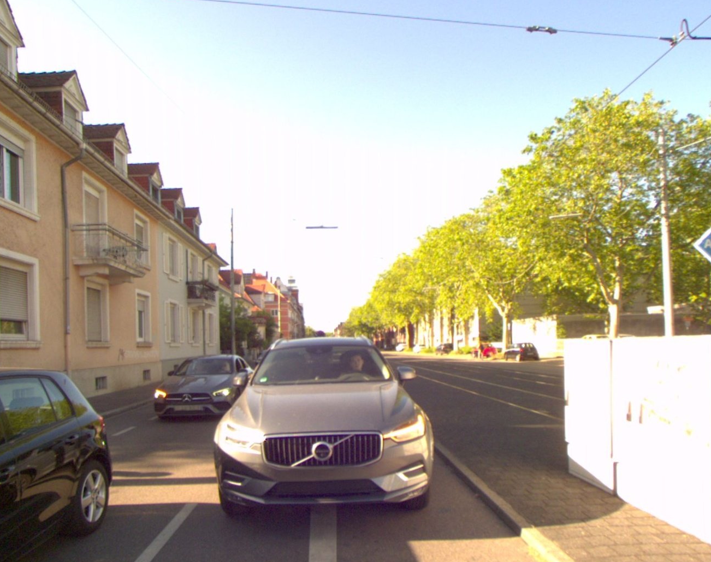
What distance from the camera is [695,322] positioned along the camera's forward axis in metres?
43.9

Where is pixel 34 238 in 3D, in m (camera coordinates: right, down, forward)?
(-8.16, -1.04, 12.22)

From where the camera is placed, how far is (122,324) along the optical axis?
56.9 feet

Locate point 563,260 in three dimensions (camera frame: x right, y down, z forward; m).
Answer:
(13.30, -1.09, 34.00)

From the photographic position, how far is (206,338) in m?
29.5

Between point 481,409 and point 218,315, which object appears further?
point 218,315

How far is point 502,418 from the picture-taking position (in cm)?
976

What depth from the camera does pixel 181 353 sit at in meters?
24.3

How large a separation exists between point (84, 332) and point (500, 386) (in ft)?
43.5

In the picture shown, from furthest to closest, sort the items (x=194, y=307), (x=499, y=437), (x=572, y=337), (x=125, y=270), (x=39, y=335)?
(x=572, y=337), (x=194, y=307), (x=125, y=270), (x=39, y=335), (x=499, y=437)

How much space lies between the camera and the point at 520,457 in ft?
21.6

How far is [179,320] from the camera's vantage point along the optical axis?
24506 millimetres

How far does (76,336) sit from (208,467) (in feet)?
40.5

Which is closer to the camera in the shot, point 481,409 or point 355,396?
point 355,396

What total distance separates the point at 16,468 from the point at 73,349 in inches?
482

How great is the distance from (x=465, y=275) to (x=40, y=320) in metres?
40.0

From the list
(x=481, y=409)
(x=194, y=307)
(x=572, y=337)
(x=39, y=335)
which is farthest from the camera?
(x=572, y=337)

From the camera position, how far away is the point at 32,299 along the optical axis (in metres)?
12.0

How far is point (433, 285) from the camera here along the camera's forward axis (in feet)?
217

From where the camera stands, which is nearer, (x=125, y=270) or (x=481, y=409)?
(x=481, y=409)

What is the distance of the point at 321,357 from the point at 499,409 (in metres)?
6.86

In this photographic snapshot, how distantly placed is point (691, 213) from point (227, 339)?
1176 inches

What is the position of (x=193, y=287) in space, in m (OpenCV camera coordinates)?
(-8.94, 0.38, 26.65)
